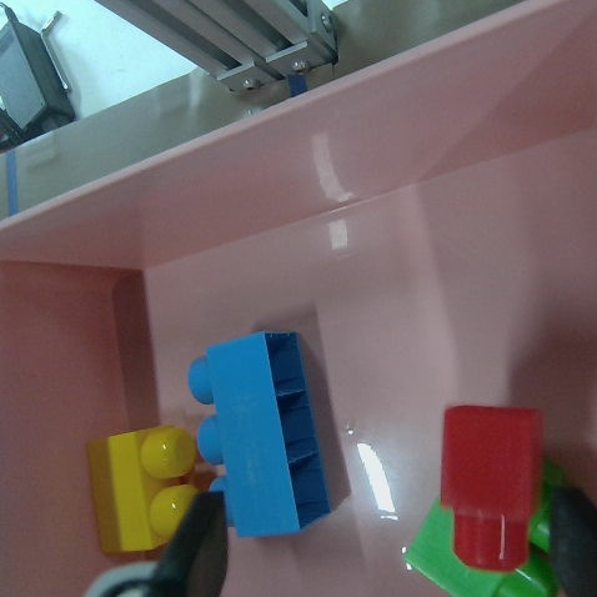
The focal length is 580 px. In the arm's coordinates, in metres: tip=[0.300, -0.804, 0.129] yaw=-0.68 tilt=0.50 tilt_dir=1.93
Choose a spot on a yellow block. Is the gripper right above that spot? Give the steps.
Yellow block: at (135, 465)
Spot straight below the gripper: (444, 472)
Error right in the image ≈ -0.183 m
Error up in the image ≈ -0.009 m
Image right, in the arm's axes = (cos(yaw), sin(yaw)) = (cos(-0.68), sin(-0.68)) = (0.778, -0.629)
Image up, in the arm's axes = (-sin(yaw), cos(yaw)) = (0.629, 0.778)
Move = error right · image right + error up · image up = -0.183 · (0.778, -0.629) + (-0.009) · (0.629, 0.778) = (-0.148, 0.108) m
Target = tip + move = (0.300, -0.804) + (-0.148, 0.108) = (0.152, -0.696) m
Length of the move = √((-0.148)² + 0.108²) = 0.183 m
Lined up (within 0.02 m)? 0.183 ≥ 0.02, so no
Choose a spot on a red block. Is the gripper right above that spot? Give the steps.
Red block: at (491, 444)
Spot straight below the gripper: (444, 472)
Error right in the image ≈ 0.017 m
Error up in the image ≈ 0.010 m
Image right, in the arm's axes = (cos(yaw), sin(yaw)) = (cos(-0.68), sin(-0.68)) = (0.778, -0.629)
Image up, in the arm's axes = (-sin(yaw), cos(yaw)) = (0.629, 0.778)
Move = error right · image right + error up · image up = 0.017 · (0.778, -0.629) + 0.010 · (0.629, 0.778) = (0.020, -0.003) m
Target = tip + move = (0.300, -0.804) + (0.020, -0.003) = (0.320, -0.807) m
Length of the move = √(0.020² + (-0.003)²) = 0.02022 m
Lined up (within 0.02 m)? 0.02022 ≥ 0.02, so no
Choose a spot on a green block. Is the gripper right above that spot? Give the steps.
Green block: at (430, 553)
Spot straight below the gripper: (444, 472)
Error right in the image ≈ -0.018 m
Error up in the image ≈ -0.039 m
Image right, in the arm's axes = (cos(yaw), sin(yaw)) = (cos(-0.68), sin(-0.68)) = (0.778, -0.629)
Image up, in the arm's axes = (-sin(yaw), cos(yaw)) = (0.629, 0.778)
Move = error right · image right + error up · image up = -0.018 · (0.778, -0.629) + (-0.039) · (0.629, 0.778) = (-0.039, -0.019) m
Target = tip + move = (0.300, -0.804) + (-0.039, -0.019) = (0.261, -0.823) m
Length of the move = √((-0.039)² + (-0.019)²) = 0.043 m
Lined up (within 0.02 m)? 0.043 ≥ 0.02, so no
